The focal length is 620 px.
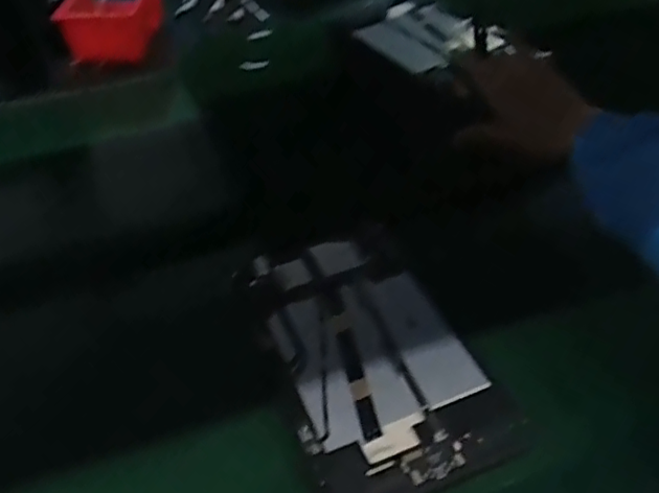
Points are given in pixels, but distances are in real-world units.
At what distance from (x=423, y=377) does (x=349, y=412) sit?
0.060 metres

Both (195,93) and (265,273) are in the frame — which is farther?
(195,93)

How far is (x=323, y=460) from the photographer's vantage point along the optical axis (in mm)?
409

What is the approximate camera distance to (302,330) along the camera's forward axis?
1.601 ft

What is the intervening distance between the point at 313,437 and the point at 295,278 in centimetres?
14.7

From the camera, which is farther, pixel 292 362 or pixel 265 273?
pixel 265 273

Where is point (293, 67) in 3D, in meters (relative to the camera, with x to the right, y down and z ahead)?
(-0.046, -0.226, 0.782)

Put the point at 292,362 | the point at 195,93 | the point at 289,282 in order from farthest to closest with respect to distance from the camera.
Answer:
the point at 195,93 → the point at 289,282 → the point at 292,362

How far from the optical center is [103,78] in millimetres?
837

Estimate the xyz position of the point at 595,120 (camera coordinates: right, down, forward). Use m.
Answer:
(0.226, -0.107, 0.529)

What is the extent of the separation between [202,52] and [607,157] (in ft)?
1.768

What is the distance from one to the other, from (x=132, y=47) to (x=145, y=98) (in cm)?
6.9

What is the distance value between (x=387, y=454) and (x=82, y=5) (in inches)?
29.15

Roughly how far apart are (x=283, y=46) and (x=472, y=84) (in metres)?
0.297

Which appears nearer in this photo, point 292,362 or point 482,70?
point 292,362

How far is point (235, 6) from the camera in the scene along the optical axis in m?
0.936

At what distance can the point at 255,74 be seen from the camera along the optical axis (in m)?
0.789

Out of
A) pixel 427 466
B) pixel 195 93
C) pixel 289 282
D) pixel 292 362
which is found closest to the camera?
pixel 427 466

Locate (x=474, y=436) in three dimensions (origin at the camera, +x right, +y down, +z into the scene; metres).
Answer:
(0.098, 0.128, 0.419)

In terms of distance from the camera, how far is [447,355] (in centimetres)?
46.9

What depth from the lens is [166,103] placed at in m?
0.833

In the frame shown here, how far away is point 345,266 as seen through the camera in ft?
1.783

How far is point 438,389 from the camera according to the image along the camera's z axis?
448 mm
